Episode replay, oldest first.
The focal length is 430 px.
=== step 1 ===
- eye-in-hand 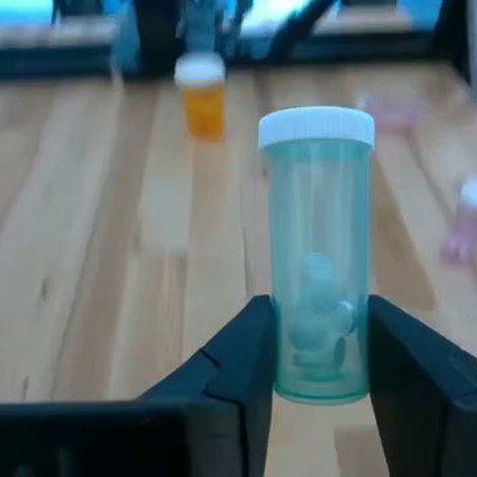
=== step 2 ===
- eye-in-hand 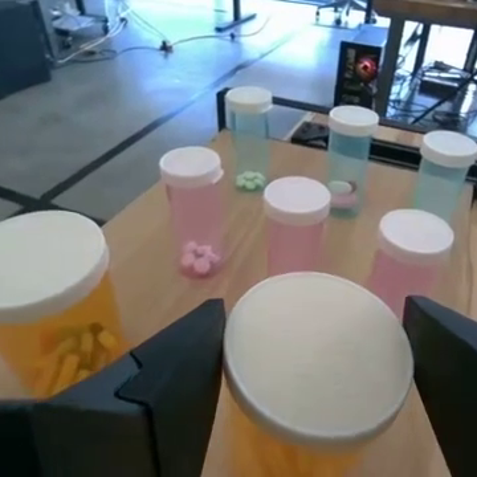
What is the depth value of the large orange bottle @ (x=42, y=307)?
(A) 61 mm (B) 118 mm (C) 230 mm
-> (B)
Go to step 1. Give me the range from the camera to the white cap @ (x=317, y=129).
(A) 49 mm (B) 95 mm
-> (B)
